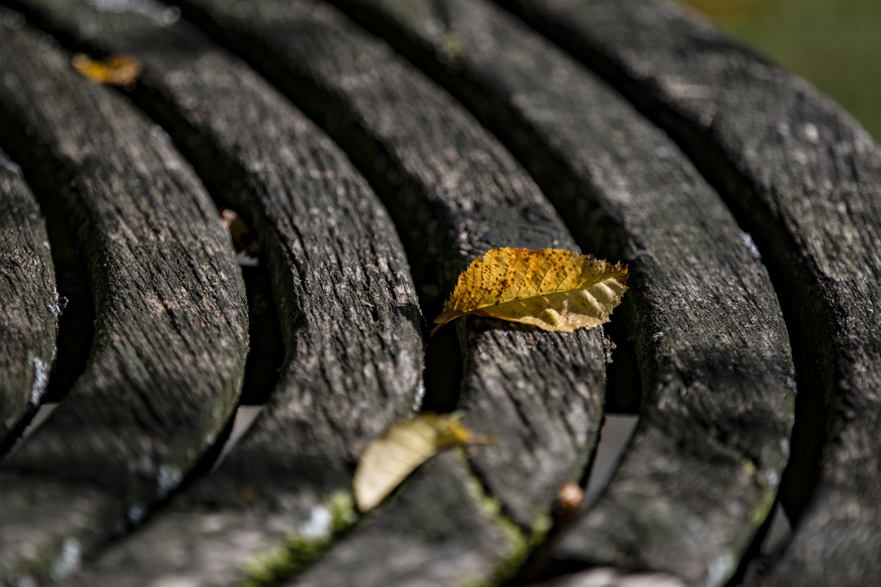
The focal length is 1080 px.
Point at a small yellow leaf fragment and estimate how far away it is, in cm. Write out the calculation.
Position in the image: (538, 290)
Edges: (453, 291), (626, 288)
Apparent size = sqrt((626 - 453)^2 + (291 - 288)^2) = 173 px
Actual size ≈ 4.8 cm
Depth = focal length * actual size / apparent size = 1080 * 4.8 / 173 = 30.0 cm
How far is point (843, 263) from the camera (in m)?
0.313
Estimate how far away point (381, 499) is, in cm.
25.0
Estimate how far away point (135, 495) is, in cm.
24.5
